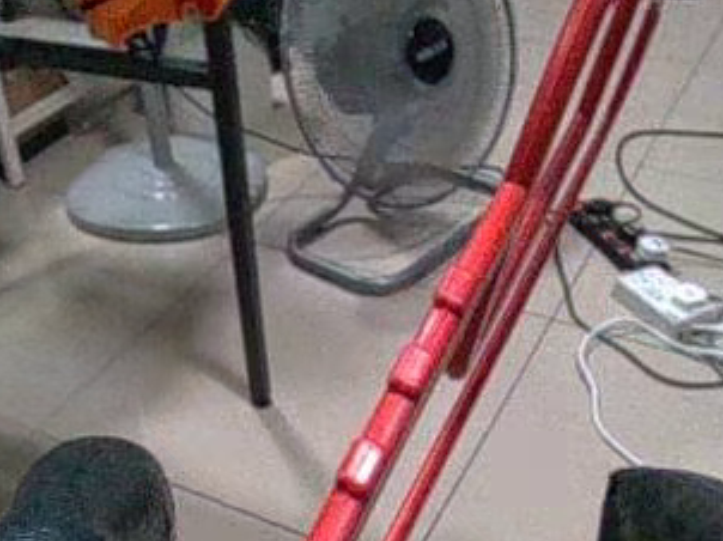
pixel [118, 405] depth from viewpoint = 4.5 ft
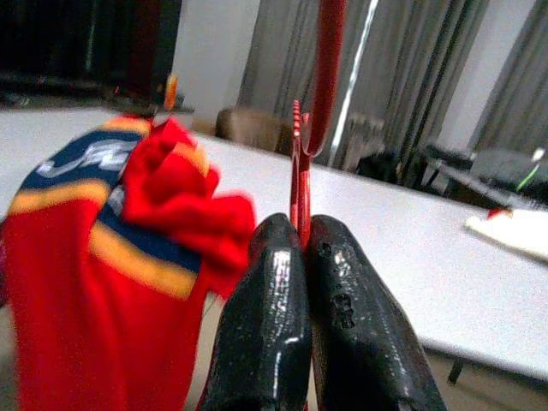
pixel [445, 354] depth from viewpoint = 1.0 ft
